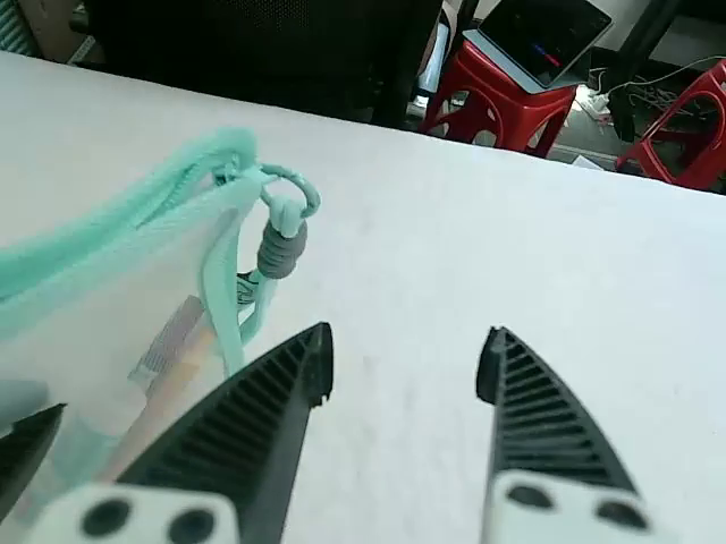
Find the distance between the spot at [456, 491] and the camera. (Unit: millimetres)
approximately 294 mm
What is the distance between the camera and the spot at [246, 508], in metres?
approximately 0.080 m
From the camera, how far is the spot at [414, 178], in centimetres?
approximately 44.6 cm
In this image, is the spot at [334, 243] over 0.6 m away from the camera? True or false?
false
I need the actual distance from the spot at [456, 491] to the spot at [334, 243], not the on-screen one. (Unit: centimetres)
approximately 19.0 cm
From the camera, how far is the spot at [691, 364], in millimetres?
approximately 395 mm
